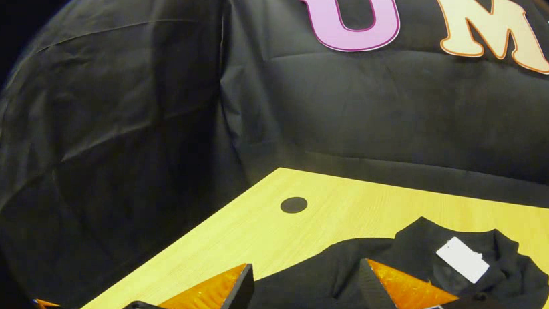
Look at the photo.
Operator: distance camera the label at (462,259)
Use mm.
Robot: approximately 168 mm
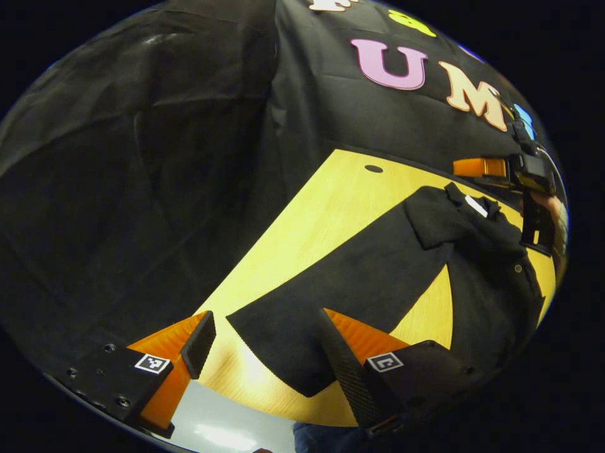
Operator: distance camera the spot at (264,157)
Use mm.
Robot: approximately 724 mm
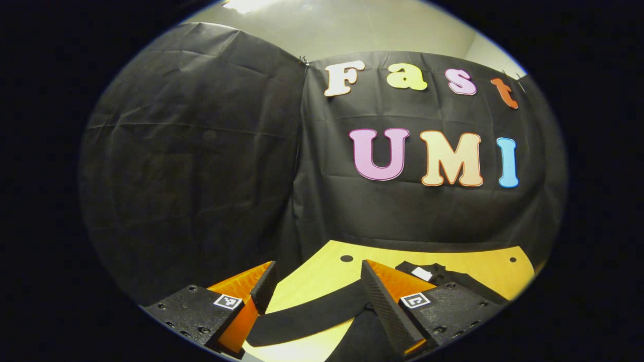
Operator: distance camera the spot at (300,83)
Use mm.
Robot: approximately 948 mm
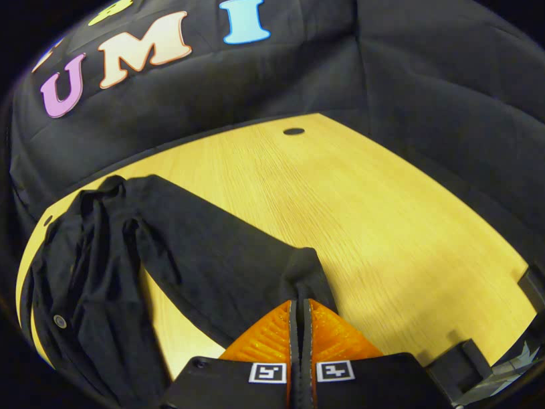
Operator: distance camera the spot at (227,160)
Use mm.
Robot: approximately 427 mm
